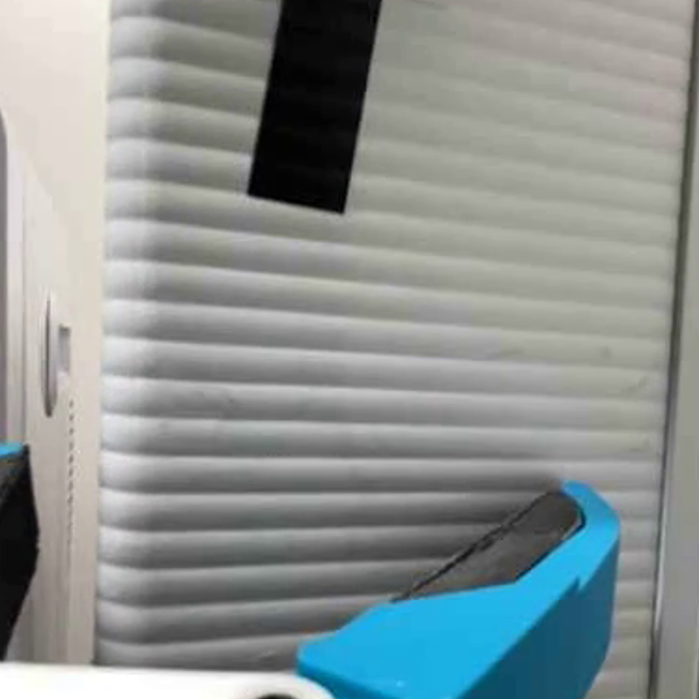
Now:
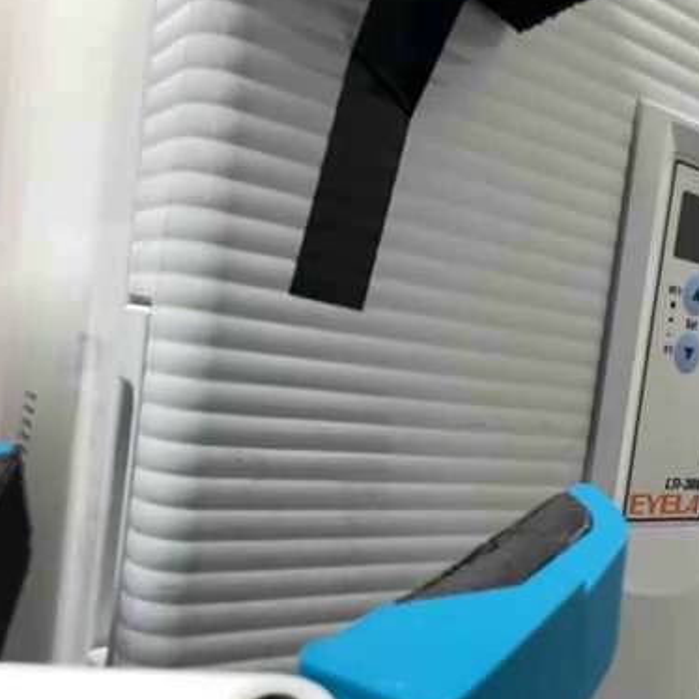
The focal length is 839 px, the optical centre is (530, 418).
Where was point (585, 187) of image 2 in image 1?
[637, 49]
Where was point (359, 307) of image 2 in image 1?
[340, 210]
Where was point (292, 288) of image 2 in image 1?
[250, 189]
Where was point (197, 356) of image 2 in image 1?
[140, 273]
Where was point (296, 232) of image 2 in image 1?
[249, 120]
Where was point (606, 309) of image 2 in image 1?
[680, 204]
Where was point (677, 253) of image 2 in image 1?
out of view
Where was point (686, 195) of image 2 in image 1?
out of view
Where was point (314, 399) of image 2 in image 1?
[292, 323]
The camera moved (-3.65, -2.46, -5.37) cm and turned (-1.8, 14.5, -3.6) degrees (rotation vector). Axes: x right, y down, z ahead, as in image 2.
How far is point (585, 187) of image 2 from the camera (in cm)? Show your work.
Same point in image 1: (637, 49)
Lens distortion: small
Corrected for the turn = (637, 49) rotated by (1.8, -14.5, 3.6) degrees = (448, 19)
Shift in y = 19 - 187 = -168 px
Pixels from centre = 19 - 418 = -399 px
Depth = (focal length * move down - pixels from centre * move ahead) / shift = (839 * (-2.46) - (-399) * (-5.37)) / (-168) = (-2063.94 - 2142.63) / (-168) = -4206.57 / (-168) = 25.0 cm
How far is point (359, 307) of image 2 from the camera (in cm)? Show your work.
Same point in image 1: (340, 210)
Lens distortion: small
Corrected for the turn = (340, 210) rotated by (1.8, -14.5, 3.6) degrees = (111, 140)
Shift in x = 111 - 359 = -248 px
Pixels from centre = 111 - 530 = -419 px
Depth = (focal length * move right - pixels from centre * move ahead) / shift = (839 * (-3.65) - (-419) * (-5.37)) / (-248) = (-3062.35 - 2250.03) / (-248) = -5312.38 / (-248) = 21.4 cm
